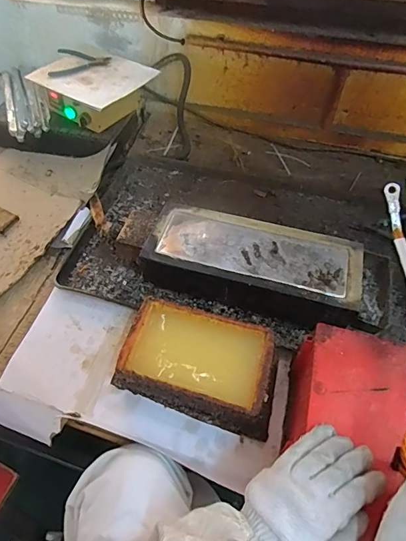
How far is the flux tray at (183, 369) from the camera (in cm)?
60.2
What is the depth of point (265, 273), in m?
0.660
